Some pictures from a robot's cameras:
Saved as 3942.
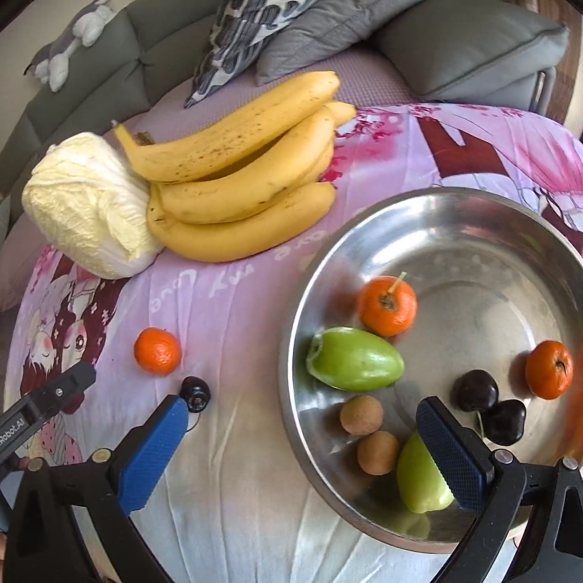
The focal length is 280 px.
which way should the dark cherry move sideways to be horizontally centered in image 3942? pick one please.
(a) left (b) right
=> a
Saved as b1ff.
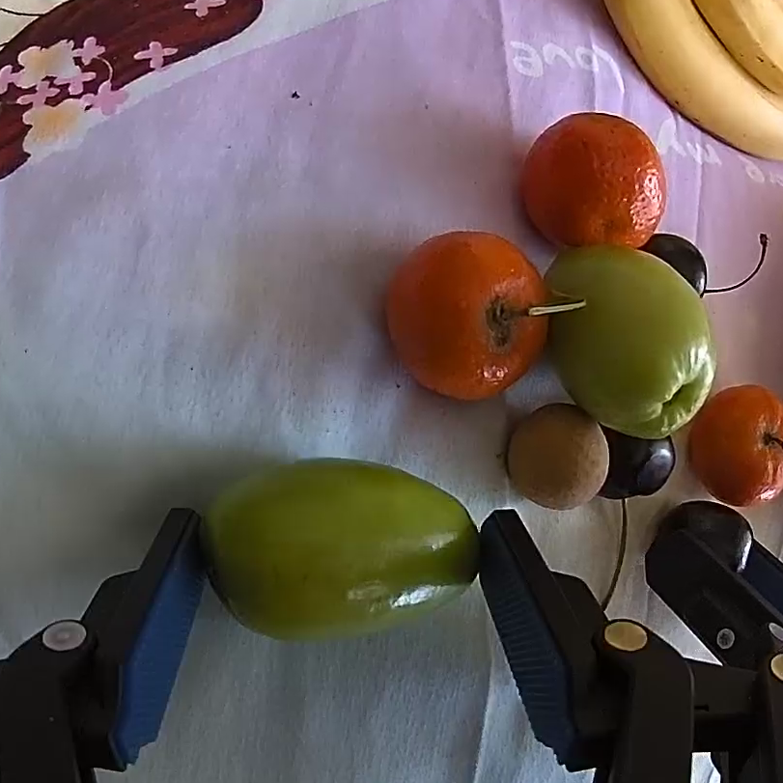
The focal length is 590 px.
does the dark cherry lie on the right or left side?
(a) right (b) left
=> a
